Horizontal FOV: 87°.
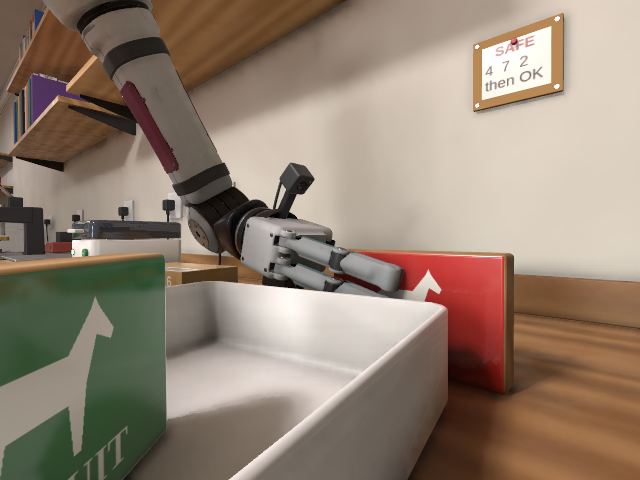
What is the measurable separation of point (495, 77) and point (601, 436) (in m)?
0.44

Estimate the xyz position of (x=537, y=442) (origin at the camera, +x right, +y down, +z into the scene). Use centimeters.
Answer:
(10.7, 10.0, 16.5)

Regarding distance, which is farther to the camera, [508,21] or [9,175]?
[9,175]

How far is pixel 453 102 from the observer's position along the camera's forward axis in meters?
0.50

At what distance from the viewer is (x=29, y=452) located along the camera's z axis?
0.304 feet

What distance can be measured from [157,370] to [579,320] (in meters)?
0.45

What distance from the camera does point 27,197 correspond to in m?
2.73

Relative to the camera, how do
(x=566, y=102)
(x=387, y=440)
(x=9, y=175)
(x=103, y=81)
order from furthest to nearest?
(x=9, y=175), (x=103, y=81), (x=566, y=102), (x=387, y=440)

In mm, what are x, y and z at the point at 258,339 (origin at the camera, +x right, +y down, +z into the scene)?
(-53, 85, 287)

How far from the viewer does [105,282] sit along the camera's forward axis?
0.12m

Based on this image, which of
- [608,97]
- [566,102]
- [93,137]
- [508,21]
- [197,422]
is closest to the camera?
[197,422]

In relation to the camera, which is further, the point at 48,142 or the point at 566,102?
the point at 48,142

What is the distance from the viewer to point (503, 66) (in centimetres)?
44.9

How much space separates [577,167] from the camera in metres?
0.40

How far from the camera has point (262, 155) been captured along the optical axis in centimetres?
78.7

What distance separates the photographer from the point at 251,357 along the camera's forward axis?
0.889 ft

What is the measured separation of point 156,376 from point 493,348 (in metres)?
0.20

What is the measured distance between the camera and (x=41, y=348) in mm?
96

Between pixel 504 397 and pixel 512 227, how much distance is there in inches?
11.88

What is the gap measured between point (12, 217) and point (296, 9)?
132.1cm

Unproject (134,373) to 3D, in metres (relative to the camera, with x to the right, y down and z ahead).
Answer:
(-0.078, 0.056, 0.141)

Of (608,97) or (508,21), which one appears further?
(508,21)

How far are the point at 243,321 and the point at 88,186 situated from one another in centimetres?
177.6
